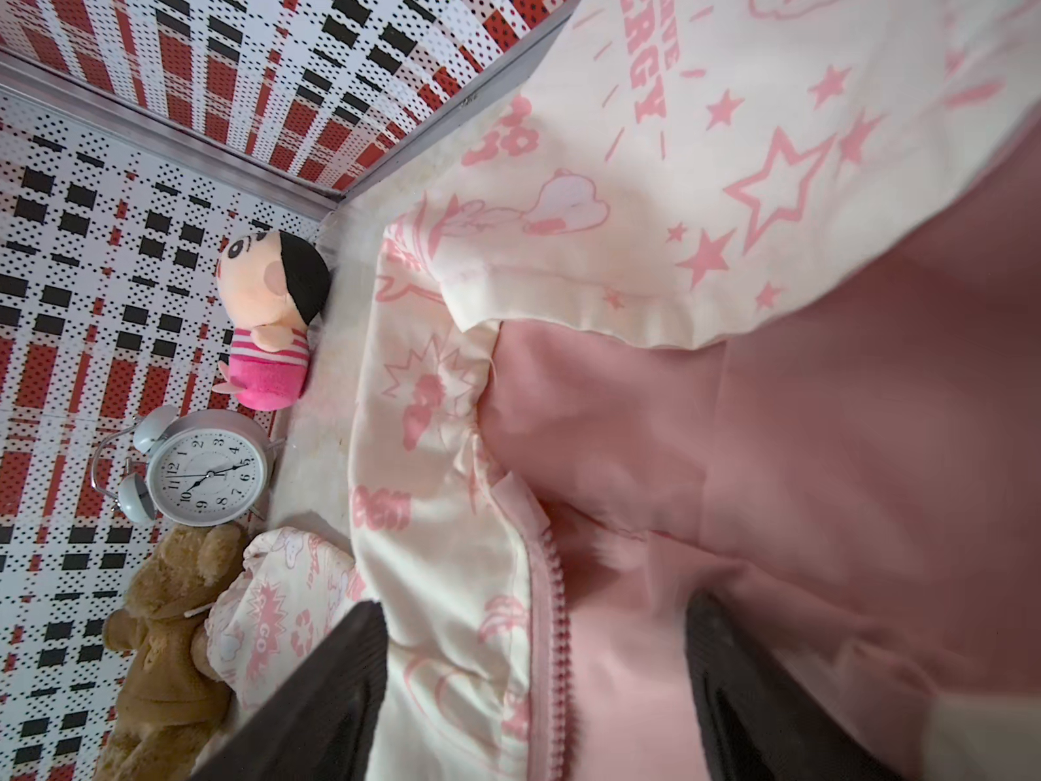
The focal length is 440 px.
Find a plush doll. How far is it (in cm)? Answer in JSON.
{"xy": [271, 271], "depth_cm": 42.7}
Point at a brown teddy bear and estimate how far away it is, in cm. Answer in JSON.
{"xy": [174, 696], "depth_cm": 43.6}
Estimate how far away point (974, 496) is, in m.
0.07
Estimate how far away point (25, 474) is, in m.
0.51
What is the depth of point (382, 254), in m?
0.16
